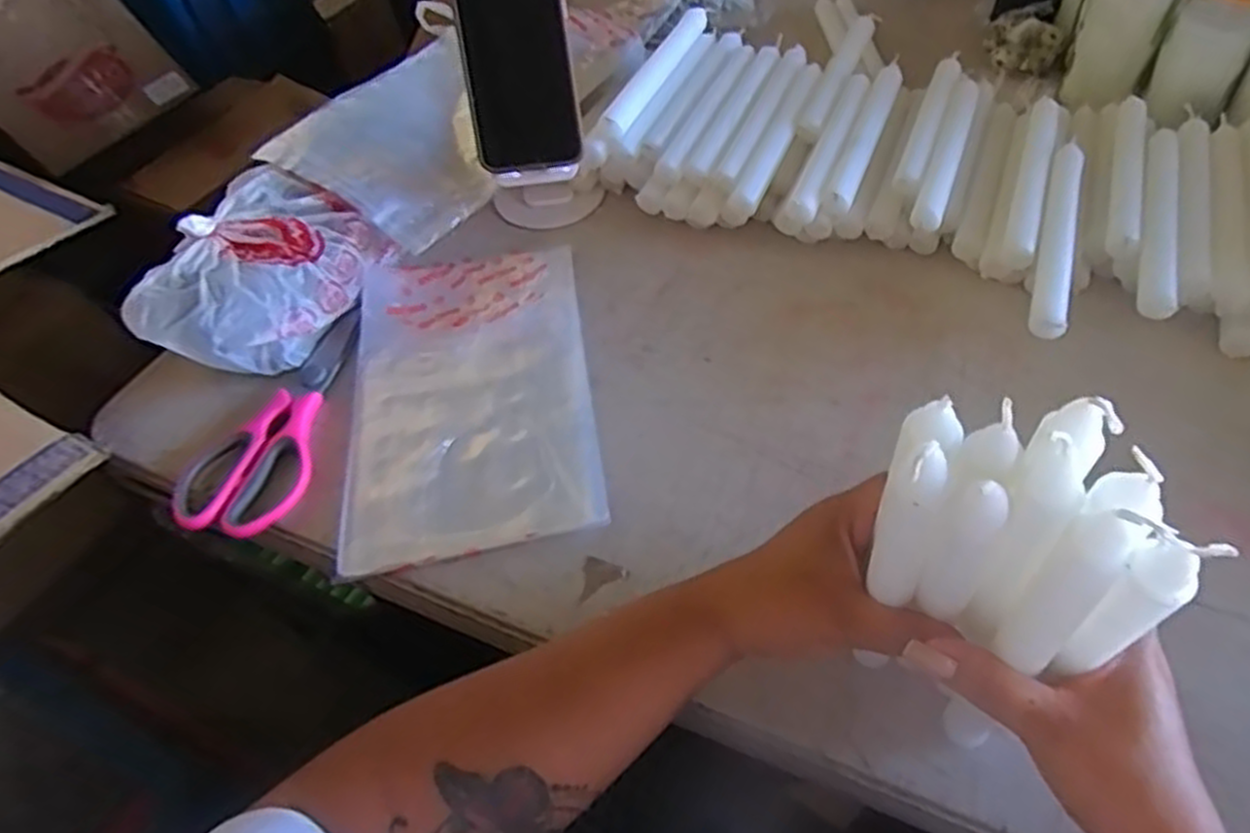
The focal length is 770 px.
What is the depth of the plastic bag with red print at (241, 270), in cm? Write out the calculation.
Opposite edges: (323, 189), (193, 361)
True span ≈ 15.2 cm
Span in the image = √((323 - 193)² + (361 - 189)²) = 216 px
Distance from the camera = focal length · true span / span in the image = 770 · 15.2 / 216 = 54.2 cm
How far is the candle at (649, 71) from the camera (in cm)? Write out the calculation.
Opposite edges: (704, 9), (601, 140)
True span ≈ 14.4 cm
Span in the image = √((704 - 601)² + (140 - 9)²) = 167 px
Distance from the camera = focal length · true span / span in the image = 770 · 14.4 / 167 = 66.4 cm
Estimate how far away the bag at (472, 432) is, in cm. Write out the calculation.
Opposite edges: (476, 259), (476, 553)
True span ≈ 20.0 cm
Span in the image = 553 - 259 = 294 px
Distance from the camera = focal length · true span / span in the image = 770 · 20.0 / 294 = 52.4 cm
